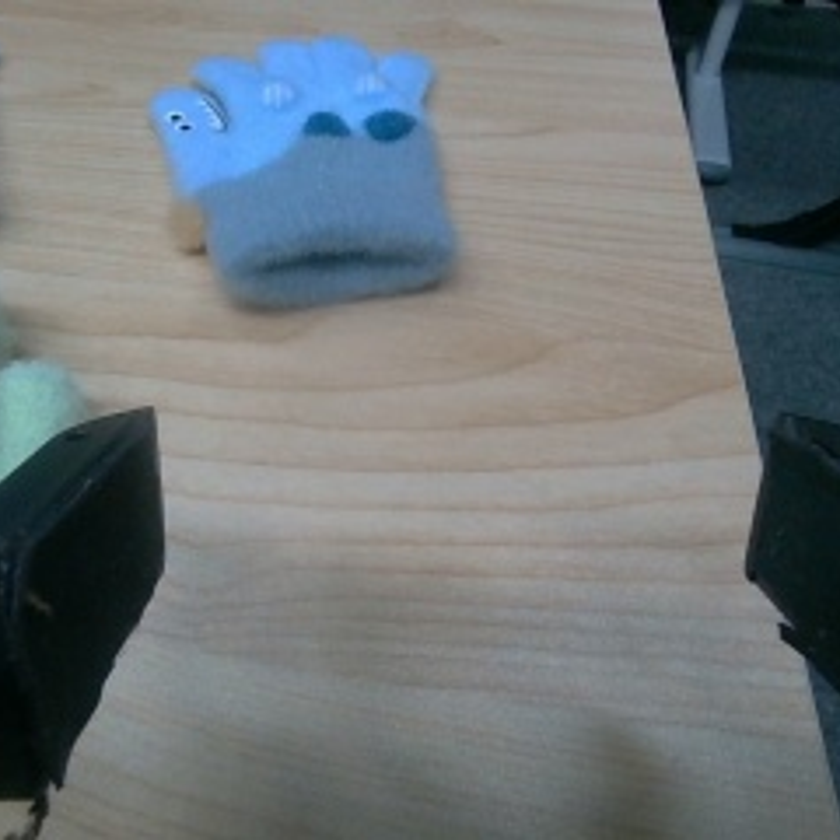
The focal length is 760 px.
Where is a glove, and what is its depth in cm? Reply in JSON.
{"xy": [302, 159], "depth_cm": 19.9}
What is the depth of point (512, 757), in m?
0.114
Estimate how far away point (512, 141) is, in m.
0.230
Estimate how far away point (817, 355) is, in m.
1.024
